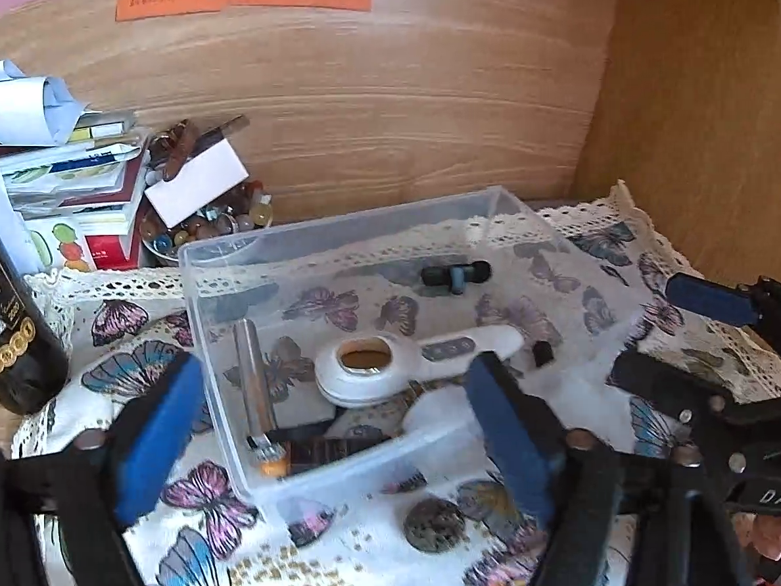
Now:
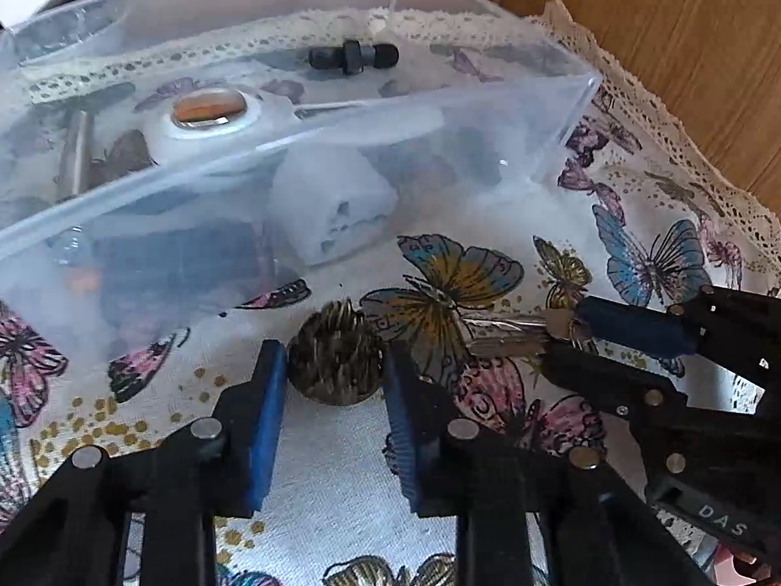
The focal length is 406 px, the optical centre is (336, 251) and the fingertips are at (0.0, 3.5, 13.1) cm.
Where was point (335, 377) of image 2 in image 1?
[439, 538]
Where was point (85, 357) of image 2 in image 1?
[271, 519]
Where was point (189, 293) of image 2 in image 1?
[347, 484]
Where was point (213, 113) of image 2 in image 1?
[367, 361]
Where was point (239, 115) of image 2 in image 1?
[386, 366]
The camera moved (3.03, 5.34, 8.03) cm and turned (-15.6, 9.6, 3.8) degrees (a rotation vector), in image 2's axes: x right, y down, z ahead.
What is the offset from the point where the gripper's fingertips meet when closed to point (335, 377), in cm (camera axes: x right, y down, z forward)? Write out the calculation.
Match in image 1: (439, 538)
Lens distortion: too large to triangulate
Estimated depth ≈ 12.3 cm
Right of the camera ≈ 0.0 cm
Down from the camera ≈ 4.0 cm
Offset = (right, down, depth) − fingertips = (0.0, 4.0, 12.3) − (0.0, 3.5, 13.1) = (0.0, 0.5, -0.8) cm
Is that point where the fingertips would close? yes
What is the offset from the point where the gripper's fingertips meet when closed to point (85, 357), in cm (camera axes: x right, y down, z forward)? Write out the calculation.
Match in image 1: (271, 519)
Lens distortion: too large to triangulate
Estimated depth ≈ 11.3 cm
Right of the camera ≈ -8.4 cm
Down from the camera ≈ 3.5 cm
Offset = (right, down, depth) − fingertips = (-8.4, 3.5, 11.3) − (0.0, 3.5, 13.1) = (-8.4, 0.0, -1.8) cm
Is that point where the fingertips would close? no
